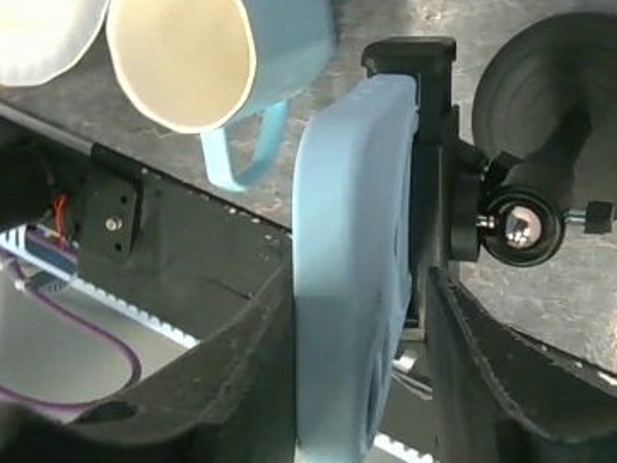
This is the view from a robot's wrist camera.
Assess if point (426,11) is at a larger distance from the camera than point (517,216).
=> yep
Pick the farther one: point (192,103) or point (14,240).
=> point (14,240)
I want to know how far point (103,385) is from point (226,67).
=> 34.3 cm
